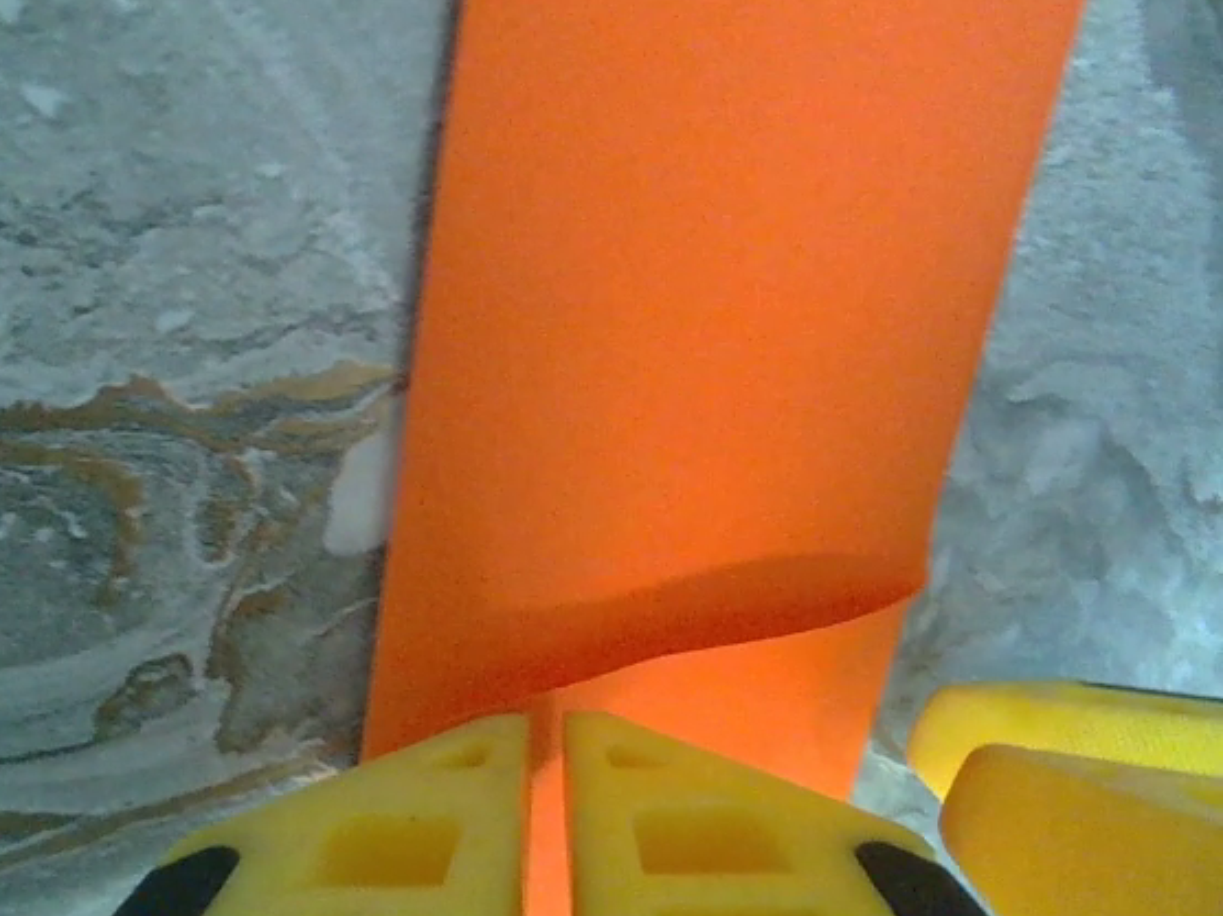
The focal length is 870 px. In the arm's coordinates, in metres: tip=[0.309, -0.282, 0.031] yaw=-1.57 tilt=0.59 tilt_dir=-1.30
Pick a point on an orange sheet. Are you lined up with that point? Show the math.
Orange sheet: pixel (743, 139)
Spot straight below the gripper: (486, 702)
Error right in the picture ≈ 0.035 m
Error up in the picture ≈ 0.064 m
Picture right, in the arm's axes = (cos(yaw), sin(yaw)) = (cos(-1.57), sin(-1.57)) = (0.001, -1.000)
Picture up, in the arm's axes = (-sin(yaw), cos(yaw)) = (1.000, 0.001)
Move = error right × picture right + error up × picture up = 0.035 × (0.001, -1.000) + 0.064 × (1.000, 0.001) = (0.064, -0.035) m
Target = tip + move = (0.309, -0.282) + (0.064, -0.035) = (0.373, -0.317) m
Length of the move = √(0.064² + (-0.035)²) = 0.073 m
Lined up (within 0.02 m)? 0.073 ≥ 0.02, so no
